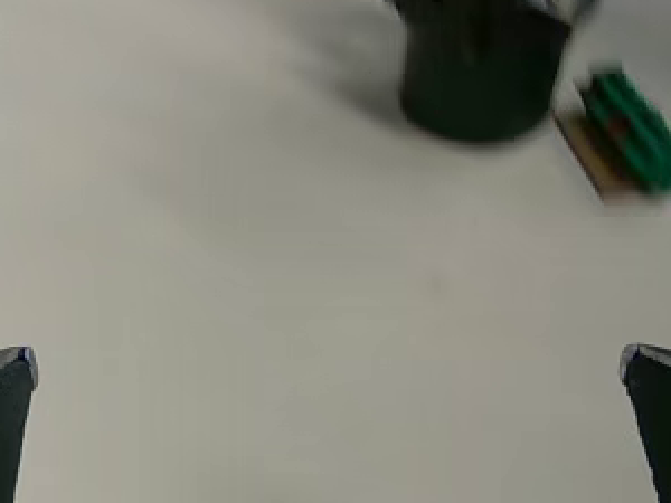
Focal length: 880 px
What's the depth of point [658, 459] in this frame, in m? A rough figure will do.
0.10

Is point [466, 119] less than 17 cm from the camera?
No

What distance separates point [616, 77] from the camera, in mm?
269

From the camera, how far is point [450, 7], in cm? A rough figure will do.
25

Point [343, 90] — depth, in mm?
290

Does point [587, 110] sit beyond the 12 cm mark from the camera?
Yes

